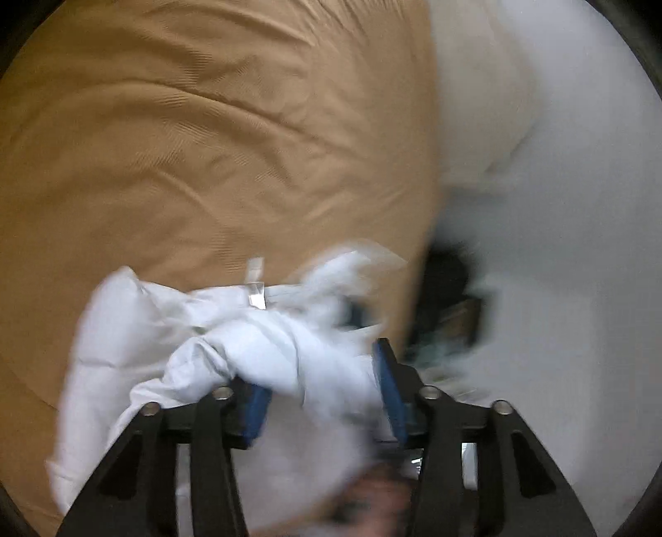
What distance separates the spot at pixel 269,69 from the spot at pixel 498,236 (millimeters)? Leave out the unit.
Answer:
2109
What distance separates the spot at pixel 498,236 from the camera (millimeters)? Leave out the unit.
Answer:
1718
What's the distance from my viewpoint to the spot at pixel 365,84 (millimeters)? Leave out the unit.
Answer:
431
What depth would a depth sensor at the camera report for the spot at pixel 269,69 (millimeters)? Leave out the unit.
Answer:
218
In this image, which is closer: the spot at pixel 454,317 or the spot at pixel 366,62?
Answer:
spot at pixel 366,62
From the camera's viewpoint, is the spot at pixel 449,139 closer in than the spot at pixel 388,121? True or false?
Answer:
false
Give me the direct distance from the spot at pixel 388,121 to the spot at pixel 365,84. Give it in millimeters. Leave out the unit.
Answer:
166
